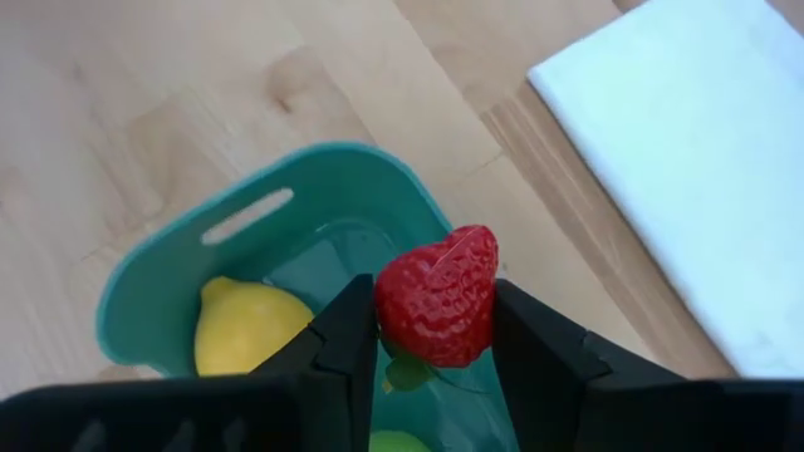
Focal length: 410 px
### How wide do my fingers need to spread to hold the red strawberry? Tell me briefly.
Maybe 2.8 centimetres.

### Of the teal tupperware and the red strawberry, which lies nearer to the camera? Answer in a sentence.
The closer one is the red strawberry.

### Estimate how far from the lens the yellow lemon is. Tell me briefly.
13.4 centimetres from the camera.

